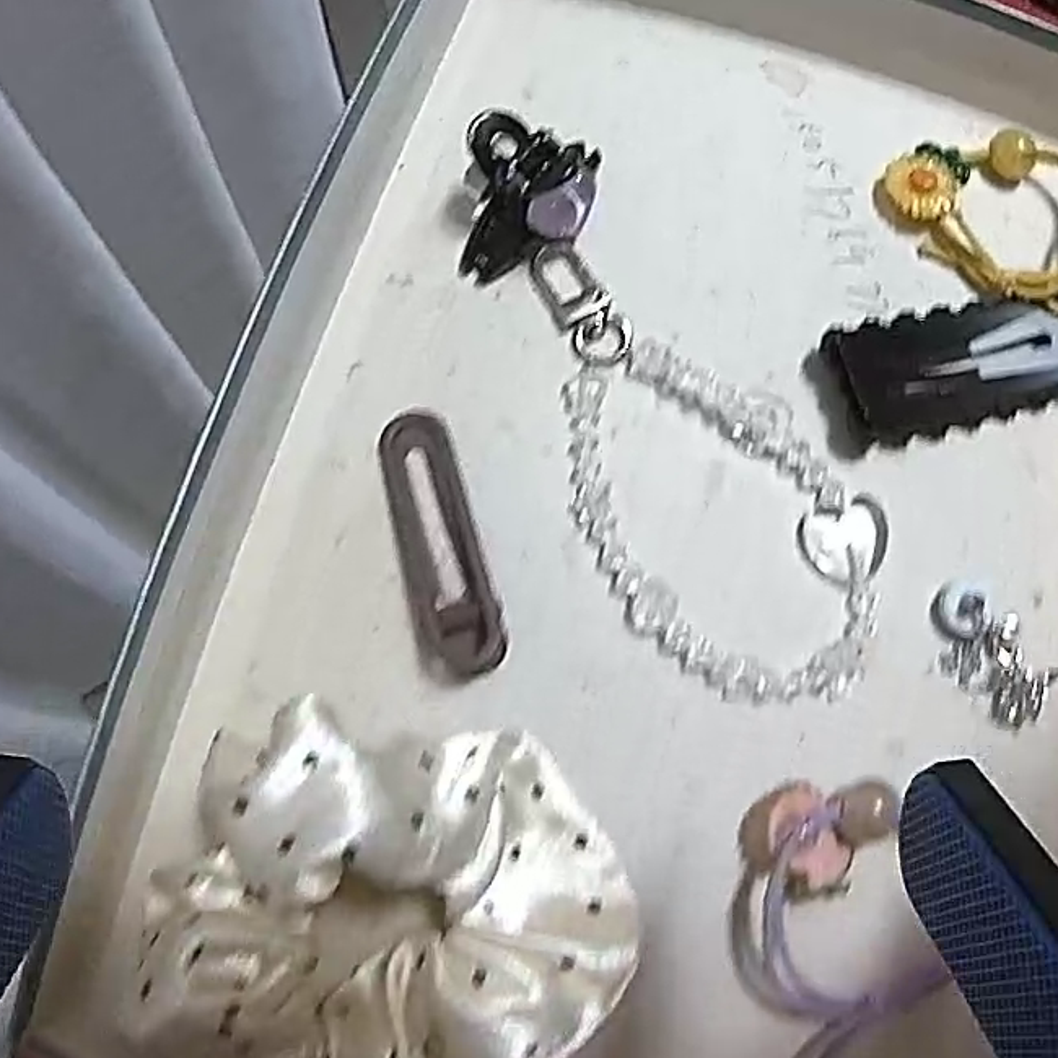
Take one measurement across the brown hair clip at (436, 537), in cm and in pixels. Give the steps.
Actual span ≈ 5.9 cm
Endpoints: (406, 413), (472, 679)
Span in pixels = √((472 − 406)² + (679 − 413)²) = 274 px
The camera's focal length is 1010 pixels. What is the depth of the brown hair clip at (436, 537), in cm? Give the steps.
Depth = focal length × actual span ÷ span in pixels = 1010 × 5.9 ÷ 274 = 21.7 cm
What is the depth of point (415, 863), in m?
0.161
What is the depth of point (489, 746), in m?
0.182
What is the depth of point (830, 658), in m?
0.199
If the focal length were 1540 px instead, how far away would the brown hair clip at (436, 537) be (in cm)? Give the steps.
Depth = focal length × actual span ÷ span in pixels = 1540 × 5.9 ÷ 274 = 33.2 cm
